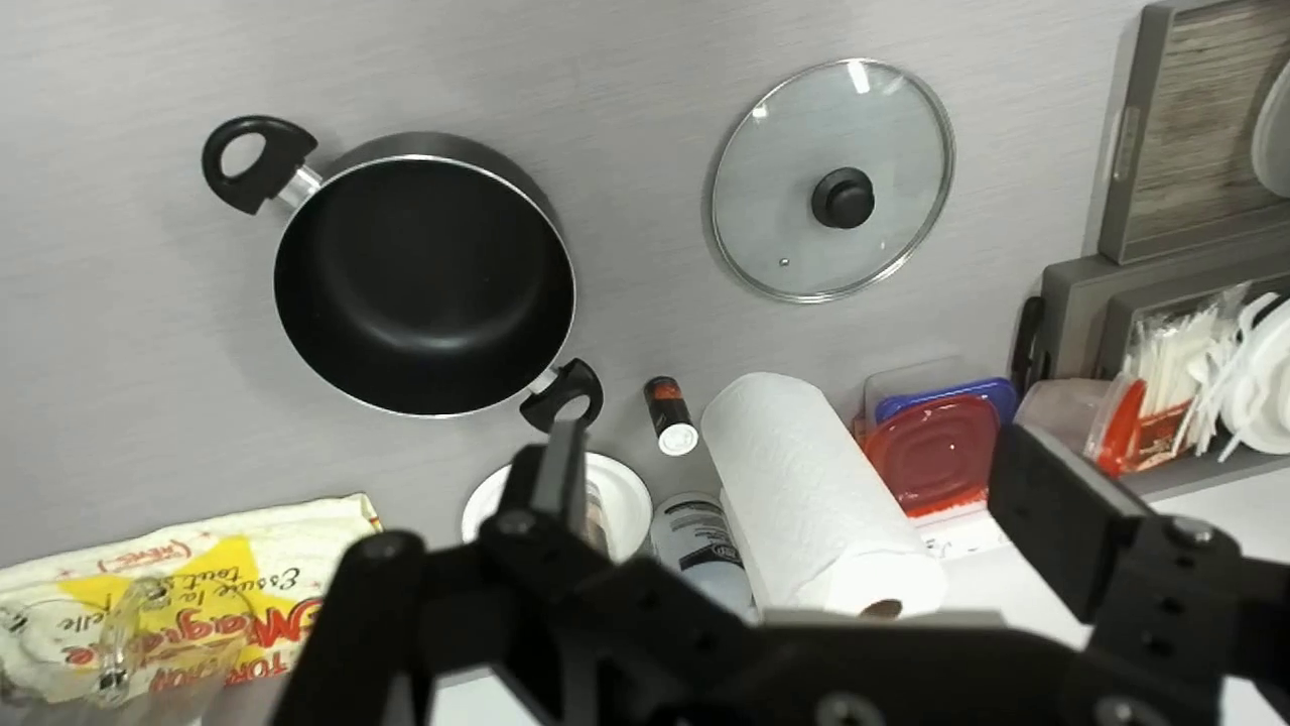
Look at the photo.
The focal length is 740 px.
If every pixel's y is replaced by the image height minus y, which side of the round dark knob at pixel (844, 190) does the black pot handle at pixel (244, 190) land on, right or left? Format: JSON
Answer: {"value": "left"}
Turn the photo upside down with a half-turn. Is the black pot handle at pixel (244, 190) then to the right or left of the round dark knob at pixel (844, 190)? Format: JSON
Answer: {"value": "right"}
